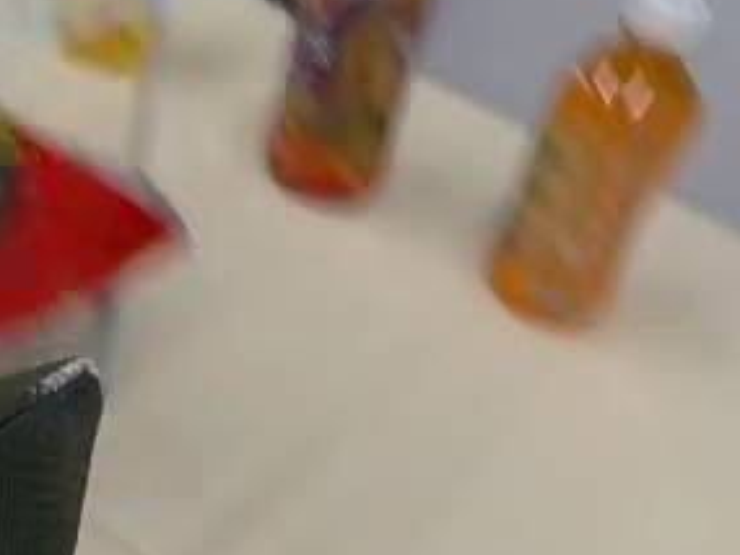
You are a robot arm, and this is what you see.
Input: From the viewpoint of this shot, is the surface at column 29, row 175 under 130 millimeters away?
Output: no
Input: Which is further off, the surface at column 247, row 507 or the surface at column 284, row 151?
Output: surface at column 284, row 151
Input: Can you tell how far the surface at column 92, row 265 is from the camera? Answer in mm. Just the number.
Output: 321
Input: Depth check: is the surface at column 76, row 496 in front of the surface at column 346, row 195 from the camera's point of view?
Output: yes
Input: Estimate how far the surface at column 76, row 496 lies from the surface at column 502, row 377 in the physical scene. Answer in mm. Just the number.
Output: 347
